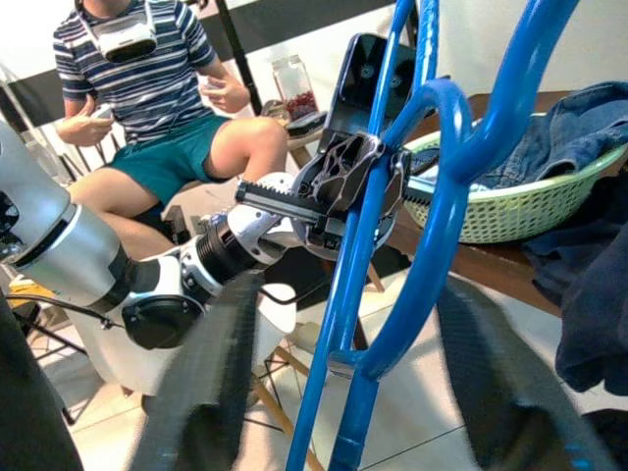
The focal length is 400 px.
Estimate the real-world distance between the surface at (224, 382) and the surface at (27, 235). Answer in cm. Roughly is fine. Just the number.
28
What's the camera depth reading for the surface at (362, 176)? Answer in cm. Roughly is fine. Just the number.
15
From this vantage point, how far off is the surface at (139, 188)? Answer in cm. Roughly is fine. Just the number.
114
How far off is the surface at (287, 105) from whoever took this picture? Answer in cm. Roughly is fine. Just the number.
139
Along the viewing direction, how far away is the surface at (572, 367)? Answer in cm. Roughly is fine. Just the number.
40
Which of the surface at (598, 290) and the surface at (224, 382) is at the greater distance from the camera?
surface at (598, 290)
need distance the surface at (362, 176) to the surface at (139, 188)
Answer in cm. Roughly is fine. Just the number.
112
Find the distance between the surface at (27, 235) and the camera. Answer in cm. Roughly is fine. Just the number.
28
